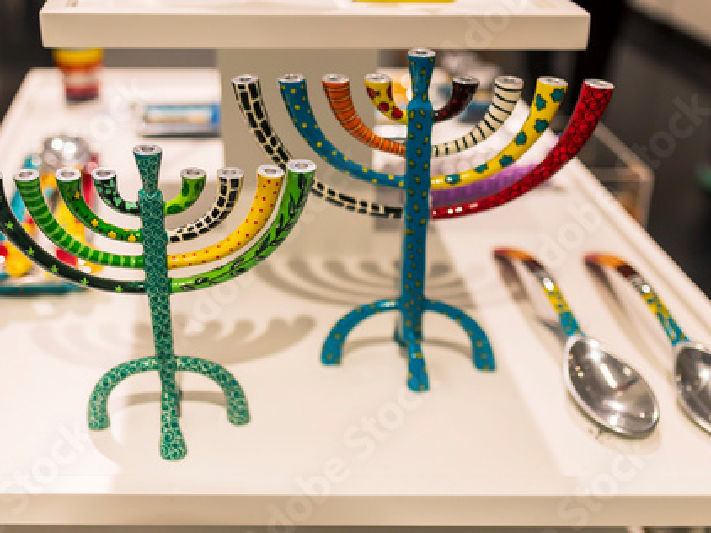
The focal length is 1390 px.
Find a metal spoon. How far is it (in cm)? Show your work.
Location: (595, 368)
Endpoints: (506, 248), (642, 436)
Size in pixels = sqrt((642 - 506)^2 + (436 - 248)^2) = 232 px
Actual size: about 17.1 cm
Depth = focal length * actual size / size in pixels = 1390 * 17.1 / 232 = 102.5 cm
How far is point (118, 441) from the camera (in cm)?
98.8
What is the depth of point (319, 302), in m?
1.165
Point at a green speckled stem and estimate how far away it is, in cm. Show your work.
Location: (162, 329)
Endpoints: (145, 147), (172, 457)
Size in pixels = sqrt((172 - 145)^2 + (457 - 147)^2) = 311 px
Actual size: about 21.6 cm
Depth = focal length * actual size / size in pixels = 1390 * 21.6 / 311 = 96.5 cm
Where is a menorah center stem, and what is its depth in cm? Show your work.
Location: (416, 213)
Endpoints: (411, 333), (420, 96)
Size in pixels = sqrt((420 - 411)^2 + (333 - 96)^2) = 237 px
Actual size: about 17.1 cm
Depth = focal length * actual size / size in pixels = 1390 * 17.1 / 237 = 100.3 cm
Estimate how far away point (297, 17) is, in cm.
100.4
